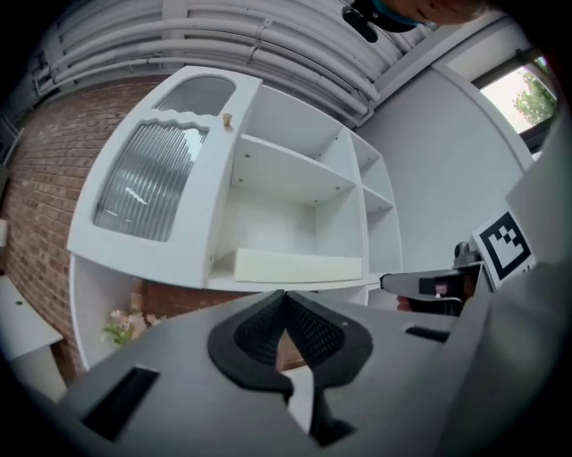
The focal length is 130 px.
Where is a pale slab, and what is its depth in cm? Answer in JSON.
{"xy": [296, 265], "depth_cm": 26.1}
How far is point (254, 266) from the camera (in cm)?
22.9
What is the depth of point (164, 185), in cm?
18.0
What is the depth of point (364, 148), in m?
0.604
